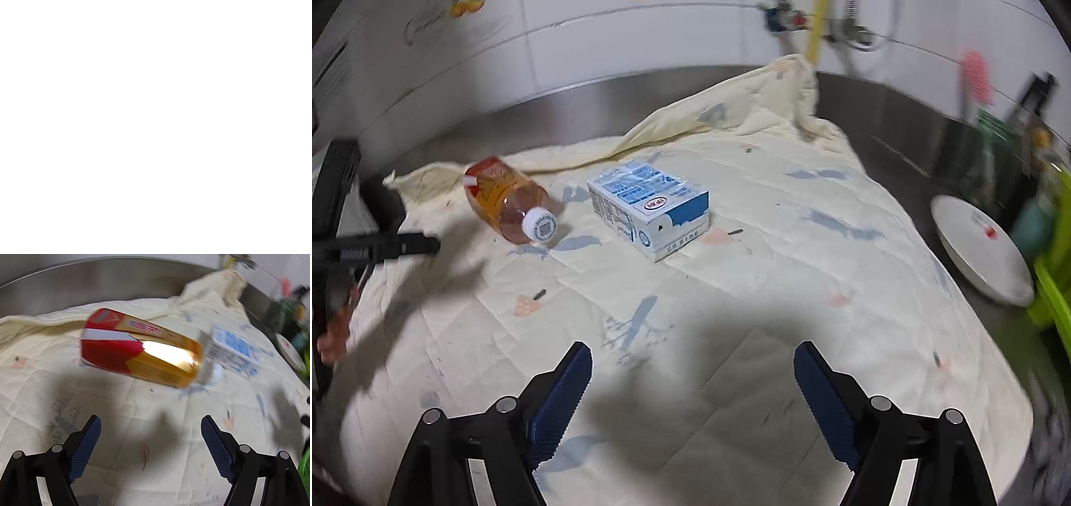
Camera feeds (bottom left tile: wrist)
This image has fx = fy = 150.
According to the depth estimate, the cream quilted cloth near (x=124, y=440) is 6.0 inches from the camera.
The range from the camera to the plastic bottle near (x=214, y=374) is 7.3 inches.
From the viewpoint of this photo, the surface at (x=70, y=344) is 8.1 inches away.
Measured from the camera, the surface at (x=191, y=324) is 12.4 inches away.
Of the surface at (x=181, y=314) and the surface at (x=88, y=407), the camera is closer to the surface at (x=88, y=407).
